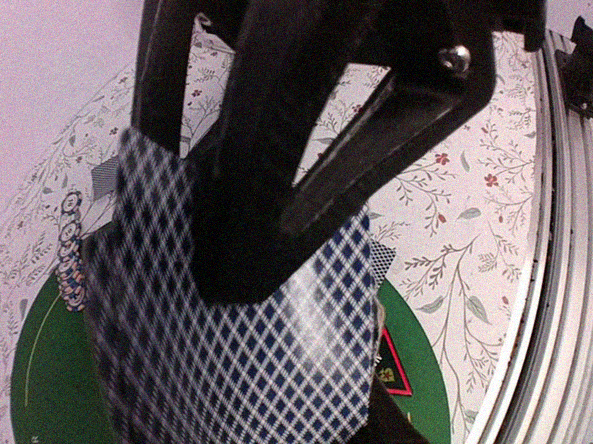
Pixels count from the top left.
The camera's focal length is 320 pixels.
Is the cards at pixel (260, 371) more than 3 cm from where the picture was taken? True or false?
True.
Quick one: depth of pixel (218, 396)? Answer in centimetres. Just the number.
4.7
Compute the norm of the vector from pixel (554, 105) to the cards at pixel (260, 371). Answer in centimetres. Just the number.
56.0
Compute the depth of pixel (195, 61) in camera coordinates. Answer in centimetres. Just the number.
47.6
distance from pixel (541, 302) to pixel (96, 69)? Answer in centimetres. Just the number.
74.8
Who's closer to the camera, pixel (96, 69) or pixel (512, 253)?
pixel (512, 253)
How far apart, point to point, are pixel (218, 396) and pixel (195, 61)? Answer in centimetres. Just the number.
54.4
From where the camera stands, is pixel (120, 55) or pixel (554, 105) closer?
pixel (554, 105)
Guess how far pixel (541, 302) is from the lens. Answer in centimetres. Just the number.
25.1
